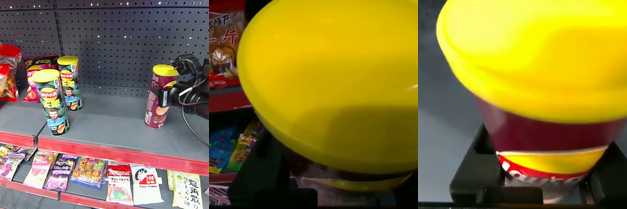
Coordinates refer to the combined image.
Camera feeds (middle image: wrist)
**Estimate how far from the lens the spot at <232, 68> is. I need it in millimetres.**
roughly 466 millimetres

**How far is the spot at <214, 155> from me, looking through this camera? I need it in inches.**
roughly 32.5 inches

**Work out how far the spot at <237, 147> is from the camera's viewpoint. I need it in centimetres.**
roughly 83.3 centimetres

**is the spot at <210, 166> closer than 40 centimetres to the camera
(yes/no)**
no

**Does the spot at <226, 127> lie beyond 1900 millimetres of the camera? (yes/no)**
no

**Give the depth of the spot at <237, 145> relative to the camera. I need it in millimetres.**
roughly 840 millimetres

